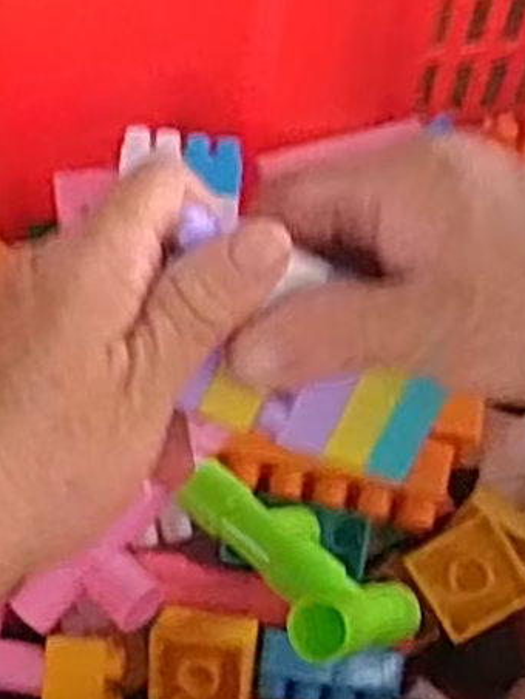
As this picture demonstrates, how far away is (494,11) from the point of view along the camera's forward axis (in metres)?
0.474

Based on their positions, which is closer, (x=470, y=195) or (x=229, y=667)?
(x=470, y=195)

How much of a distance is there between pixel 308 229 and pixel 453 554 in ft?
0.452

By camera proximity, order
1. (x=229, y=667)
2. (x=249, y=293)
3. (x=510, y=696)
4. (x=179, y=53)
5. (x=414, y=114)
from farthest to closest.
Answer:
(x=414, y=114) > (x=179, y=53) > (x=510, y=696) > (x=229, y=667) > (x=249, y=293)

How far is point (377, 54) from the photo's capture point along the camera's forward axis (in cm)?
47.4

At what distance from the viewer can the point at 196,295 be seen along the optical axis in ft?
0.918

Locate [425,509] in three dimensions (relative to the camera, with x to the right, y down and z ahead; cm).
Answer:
(5.3, 5.3, 39.8)

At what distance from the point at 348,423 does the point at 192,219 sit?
69 mm

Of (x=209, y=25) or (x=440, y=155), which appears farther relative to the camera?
(x=209, y=25)

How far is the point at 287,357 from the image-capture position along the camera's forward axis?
29.3cm

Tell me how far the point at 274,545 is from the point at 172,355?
0.106 metres

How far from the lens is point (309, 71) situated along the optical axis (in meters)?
0.472

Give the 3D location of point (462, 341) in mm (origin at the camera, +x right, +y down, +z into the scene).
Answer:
(47, -1, 289)

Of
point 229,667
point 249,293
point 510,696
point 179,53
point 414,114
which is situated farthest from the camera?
point 414,114

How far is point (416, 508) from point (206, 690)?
0.091 meters

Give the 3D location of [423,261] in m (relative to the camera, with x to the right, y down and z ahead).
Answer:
(0.039, -0.021, 0.299)

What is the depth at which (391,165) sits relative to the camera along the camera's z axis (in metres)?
0.301

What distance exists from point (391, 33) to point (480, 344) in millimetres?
213

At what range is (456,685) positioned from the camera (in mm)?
420

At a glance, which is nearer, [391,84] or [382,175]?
[382,175]

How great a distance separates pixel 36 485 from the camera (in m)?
0.262

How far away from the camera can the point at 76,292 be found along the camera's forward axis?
0.893 feet

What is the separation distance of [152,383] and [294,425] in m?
0.053
